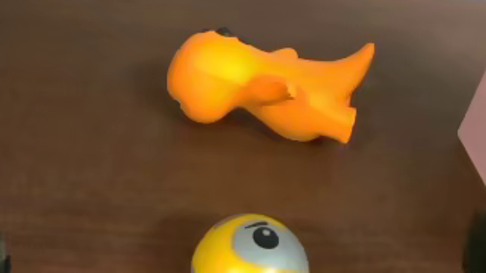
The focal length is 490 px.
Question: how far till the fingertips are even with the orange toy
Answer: 0.21 m

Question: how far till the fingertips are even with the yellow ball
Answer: 0.09 m

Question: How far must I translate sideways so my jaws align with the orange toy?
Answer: right by 0.03 m

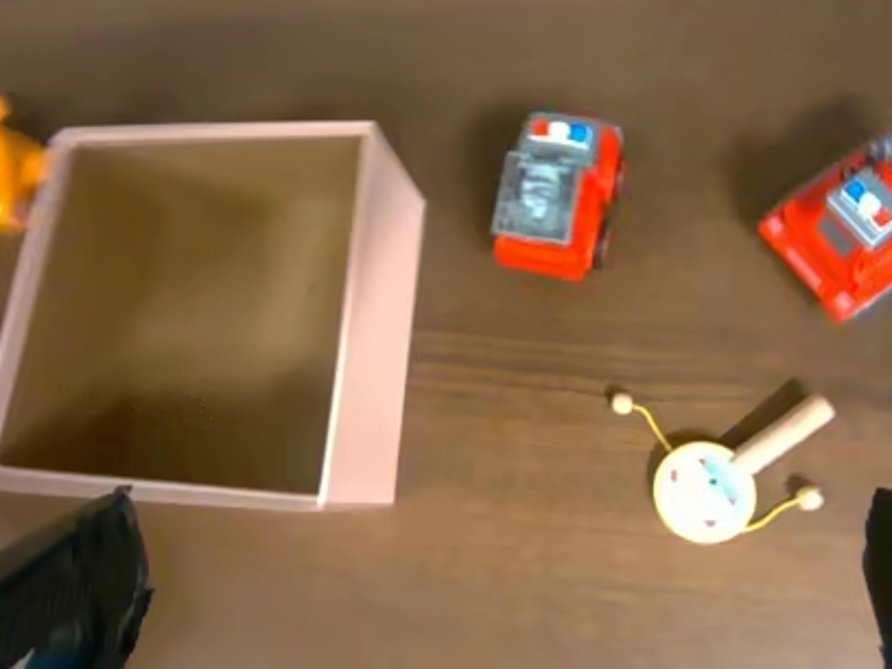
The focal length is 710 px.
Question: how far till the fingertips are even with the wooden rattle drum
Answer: 0.22 m

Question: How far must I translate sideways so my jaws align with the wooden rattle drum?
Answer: right by 0.11 m

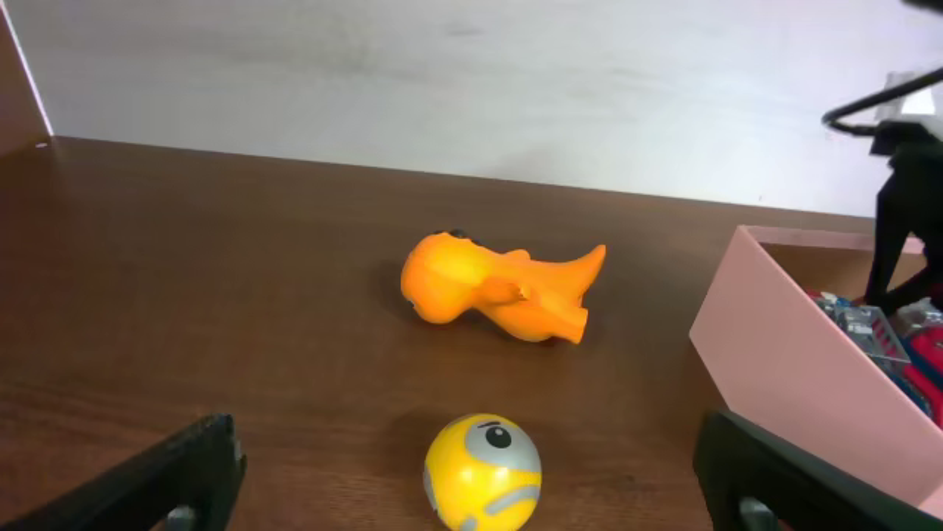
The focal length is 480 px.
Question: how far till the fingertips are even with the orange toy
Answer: 0.21 m

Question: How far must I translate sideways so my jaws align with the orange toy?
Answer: right by 0.03 m

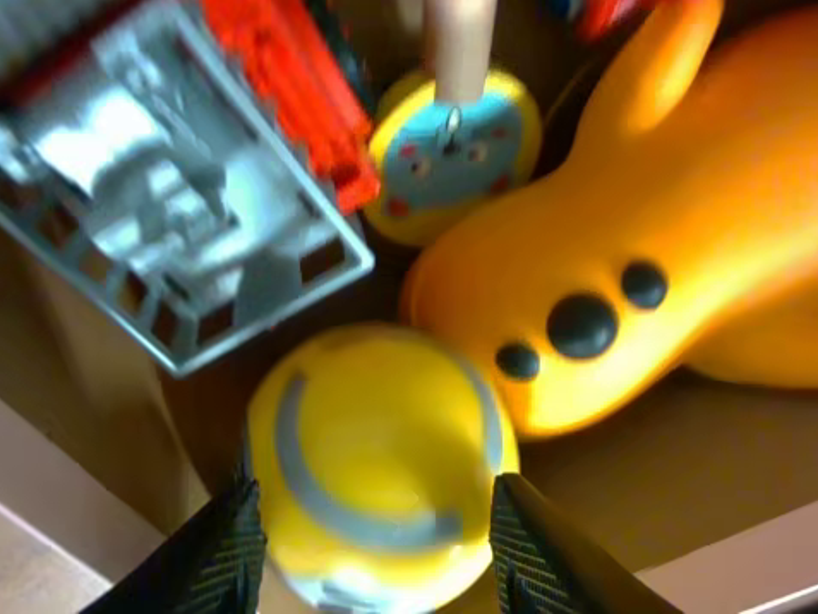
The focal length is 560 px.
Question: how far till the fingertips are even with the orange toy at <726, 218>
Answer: 0.03 m

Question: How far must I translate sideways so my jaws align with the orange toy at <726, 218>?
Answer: right by 0.07 m

